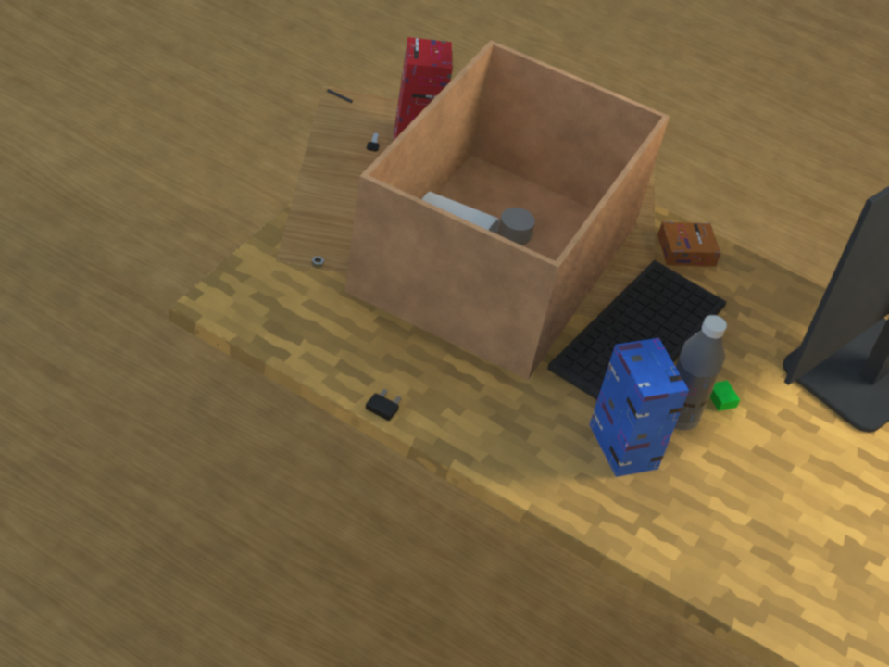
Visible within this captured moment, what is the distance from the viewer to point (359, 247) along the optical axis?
208.2cm

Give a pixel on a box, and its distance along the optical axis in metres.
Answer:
(688,244), 2.290 metres

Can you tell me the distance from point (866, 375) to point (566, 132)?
1.906 ft

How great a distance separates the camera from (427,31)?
381.5 cm

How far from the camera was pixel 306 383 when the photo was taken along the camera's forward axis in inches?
79.56

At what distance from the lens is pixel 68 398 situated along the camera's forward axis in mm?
2808

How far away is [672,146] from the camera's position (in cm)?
362.1

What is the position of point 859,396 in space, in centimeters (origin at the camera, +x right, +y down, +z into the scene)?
(60.1, 9.0, 214.1)

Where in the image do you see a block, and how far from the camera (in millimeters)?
[724,396], 2090 millimeters

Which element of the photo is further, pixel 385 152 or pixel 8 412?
pixel 8 412

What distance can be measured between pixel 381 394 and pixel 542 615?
2.555 ft

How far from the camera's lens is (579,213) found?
2345 mm

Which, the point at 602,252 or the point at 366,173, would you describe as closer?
the point at 366,173

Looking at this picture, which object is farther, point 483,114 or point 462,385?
point 483,114

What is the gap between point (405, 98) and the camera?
2.29 metres

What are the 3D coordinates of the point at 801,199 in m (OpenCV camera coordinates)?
(0.856, -0.321, 3.549)

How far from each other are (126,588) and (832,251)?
1.81 metres

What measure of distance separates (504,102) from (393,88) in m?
1.35

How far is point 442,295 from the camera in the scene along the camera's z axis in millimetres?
2061
